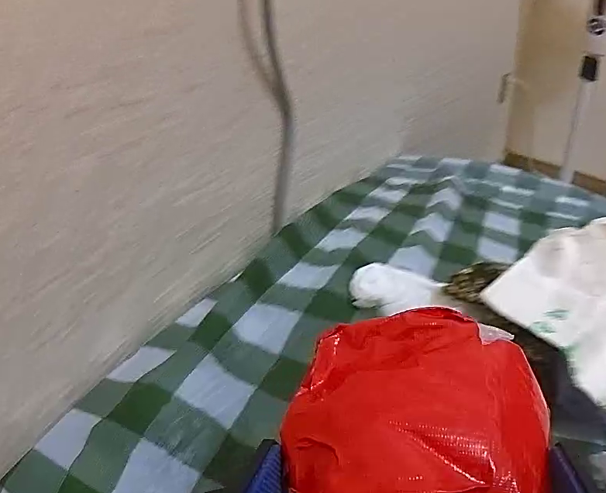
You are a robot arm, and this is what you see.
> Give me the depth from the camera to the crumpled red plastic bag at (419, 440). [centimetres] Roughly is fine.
The distance between the lens and the crumpled red plastic bag at (419, 440) is 10cm.
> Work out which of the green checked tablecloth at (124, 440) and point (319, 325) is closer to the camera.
Between the green checked tablecloth at (124, 440) and point (319, 325), the one closer to the camera is the green checked tablecloth at (124, 440).
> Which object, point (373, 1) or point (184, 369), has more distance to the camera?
Measured from the camera, the farther of point (373, 1) and point (184, 369) is point (373, 1).
